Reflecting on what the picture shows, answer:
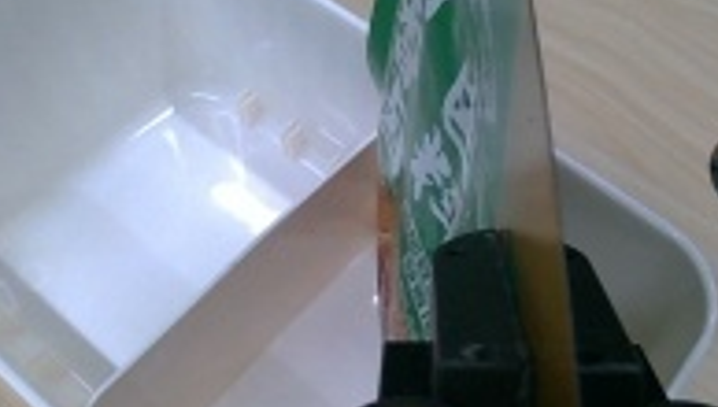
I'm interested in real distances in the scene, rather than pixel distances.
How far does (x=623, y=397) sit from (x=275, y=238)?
7.10 inches

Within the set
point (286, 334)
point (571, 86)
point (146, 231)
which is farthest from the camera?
point (571, 86)

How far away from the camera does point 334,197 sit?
264 millimetres

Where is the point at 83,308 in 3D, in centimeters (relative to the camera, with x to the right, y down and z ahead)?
(-10.1, 3.9, 30.4)

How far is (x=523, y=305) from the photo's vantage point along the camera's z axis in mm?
85

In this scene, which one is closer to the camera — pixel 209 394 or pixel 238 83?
pixel 209 394

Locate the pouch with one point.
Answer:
(468, 72)

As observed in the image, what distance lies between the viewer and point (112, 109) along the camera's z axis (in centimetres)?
32.7

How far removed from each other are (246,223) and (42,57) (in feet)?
0.303

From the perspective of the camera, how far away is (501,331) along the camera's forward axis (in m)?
0.082

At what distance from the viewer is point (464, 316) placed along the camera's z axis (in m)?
0.085

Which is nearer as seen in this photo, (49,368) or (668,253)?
(668,253)

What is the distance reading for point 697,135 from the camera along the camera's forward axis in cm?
33.4

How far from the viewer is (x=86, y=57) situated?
0.999 ft

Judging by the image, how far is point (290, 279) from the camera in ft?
0.894

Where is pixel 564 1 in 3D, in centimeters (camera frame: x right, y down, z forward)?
(9.7, -9.4, 37.4)

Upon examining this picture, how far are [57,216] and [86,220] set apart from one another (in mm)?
11

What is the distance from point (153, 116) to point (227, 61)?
0.040 metres
